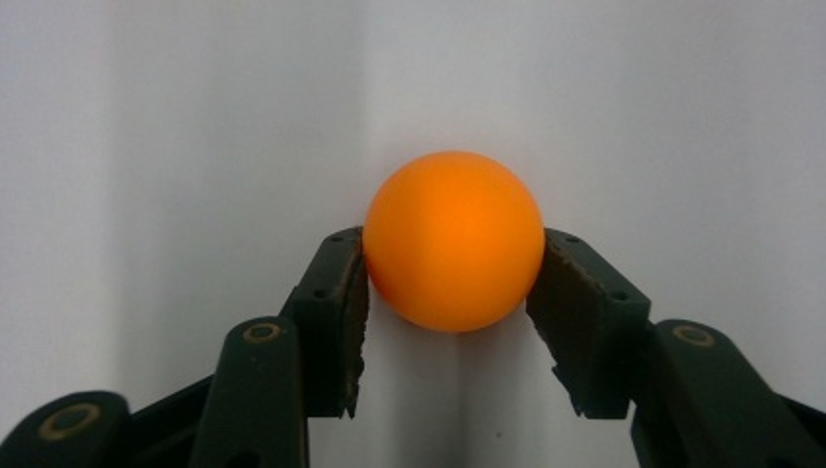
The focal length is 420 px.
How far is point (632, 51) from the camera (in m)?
0.121
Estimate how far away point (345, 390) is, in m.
0.075
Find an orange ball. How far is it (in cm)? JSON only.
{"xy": [454, 229], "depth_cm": 8.0}
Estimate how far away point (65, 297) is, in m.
0.127
